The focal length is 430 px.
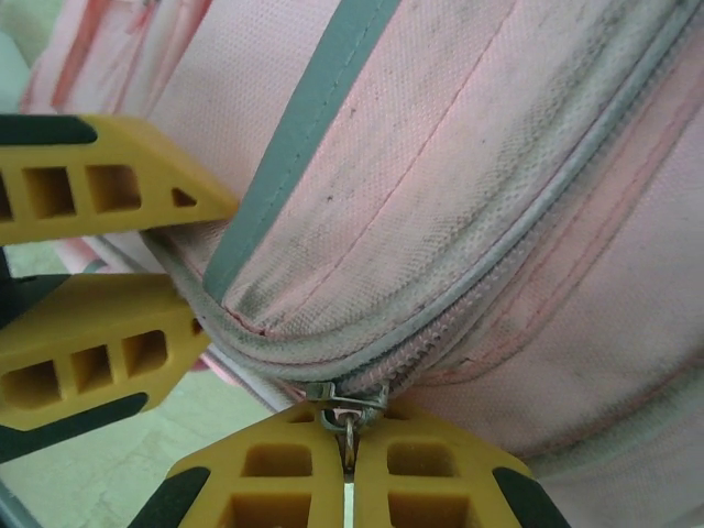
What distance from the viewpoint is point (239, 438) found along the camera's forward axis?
7.2cm

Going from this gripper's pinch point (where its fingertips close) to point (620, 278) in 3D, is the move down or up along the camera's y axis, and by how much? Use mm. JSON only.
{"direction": "up", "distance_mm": 30}

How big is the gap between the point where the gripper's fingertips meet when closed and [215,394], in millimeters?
190

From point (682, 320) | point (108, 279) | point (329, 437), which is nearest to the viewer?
point (329, 437)

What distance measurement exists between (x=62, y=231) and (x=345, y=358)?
63 mm

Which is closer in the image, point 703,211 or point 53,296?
point 703,211

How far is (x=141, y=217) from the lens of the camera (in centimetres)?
9.5

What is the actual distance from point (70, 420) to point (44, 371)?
0.01 m

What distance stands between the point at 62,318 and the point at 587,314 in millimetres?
125

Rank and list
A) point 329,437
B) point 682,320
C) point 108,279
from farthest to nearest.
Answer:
point 108,279 > point 682,320 > point 329,437

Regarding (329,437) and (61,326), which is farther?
(61,326)

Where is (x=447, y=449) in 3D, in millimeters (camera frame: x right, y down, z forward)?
(16, 30, 70)

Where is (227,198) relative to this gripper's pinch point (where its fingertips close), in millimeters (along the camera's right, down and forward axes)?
(-31, -49, 12)

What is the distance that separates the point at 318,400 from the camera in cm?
8.6

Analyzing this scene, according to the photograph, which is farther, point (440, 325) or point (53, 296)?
point (53, 296)

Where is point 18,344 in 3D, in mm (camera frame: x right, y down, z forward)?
(-73, 18, 94)

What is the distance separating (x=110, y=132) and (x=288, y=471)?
0.07 metres

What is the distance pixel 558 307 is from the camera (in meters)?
0.10

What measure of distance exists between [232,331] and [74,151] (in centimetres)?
4.9

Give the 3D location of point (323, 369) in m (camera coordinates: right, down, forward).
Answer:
(-0.005, 0.020, 0.082)

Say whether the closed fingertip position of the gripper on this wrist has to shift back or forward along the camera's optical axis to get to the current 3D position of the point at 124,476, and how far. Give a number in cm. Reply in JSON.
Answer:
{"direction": "forward", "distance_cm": 19.3}

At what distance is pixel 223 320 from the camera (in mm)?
99

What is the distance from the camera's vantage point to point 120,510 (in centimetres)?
28.4

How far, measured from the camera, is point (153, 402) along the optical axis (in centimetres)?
11.0

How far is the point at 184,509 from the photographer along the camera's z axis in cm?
5.4

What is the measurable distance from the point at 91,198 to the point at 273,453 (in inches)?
2.49

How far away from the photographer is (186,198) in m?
0.10
